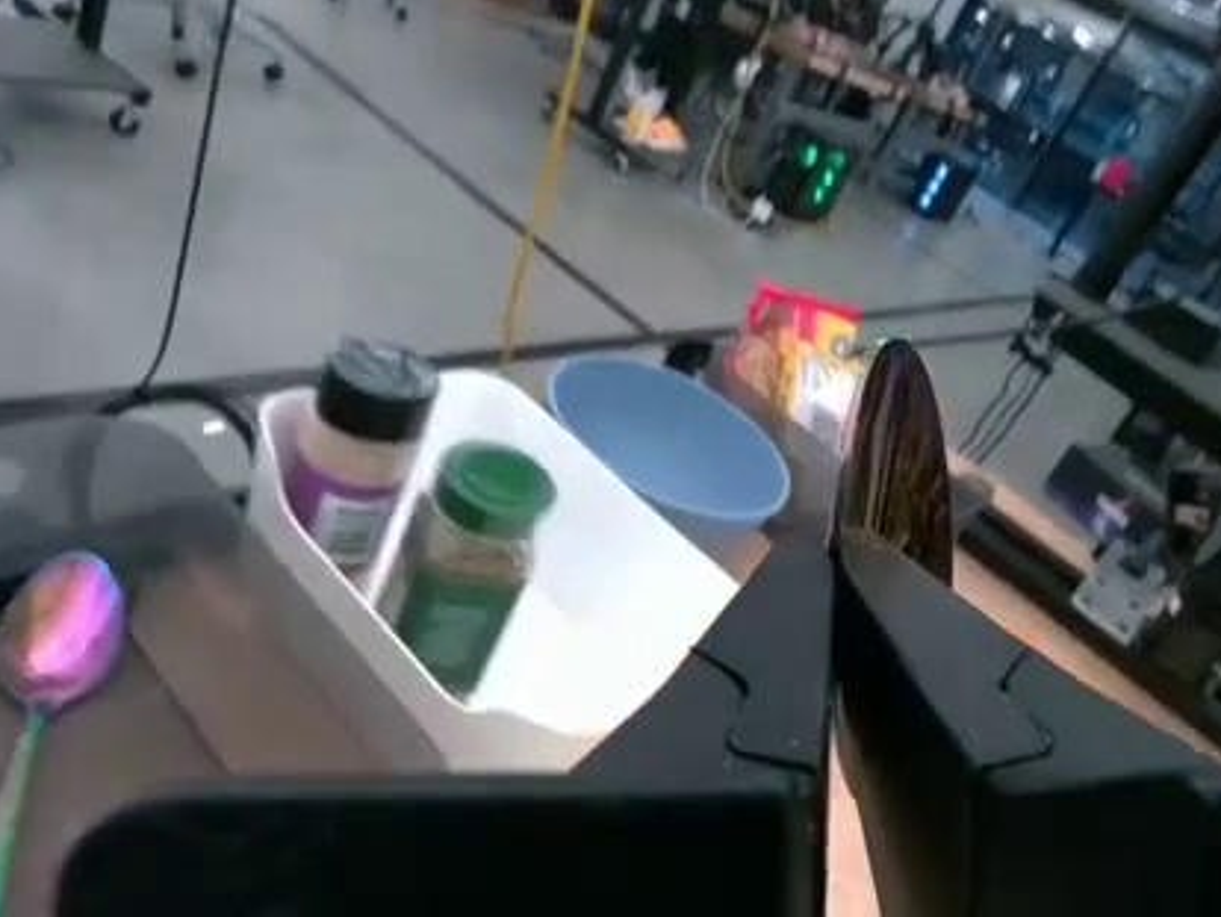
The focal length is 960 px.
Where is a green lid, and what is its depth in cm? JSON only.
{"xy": [496, 490], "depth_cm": 35.2}
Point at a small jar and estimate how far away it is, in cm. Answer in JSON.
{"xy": [358, 431], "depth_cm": 36.7}
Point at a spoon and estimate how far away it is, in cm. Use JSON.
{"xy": [63, 620], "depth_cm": 32.6}
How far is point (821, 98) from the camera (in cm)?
519.6
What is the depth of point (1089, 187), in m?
5.129
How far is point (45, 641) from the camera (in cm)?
32.0
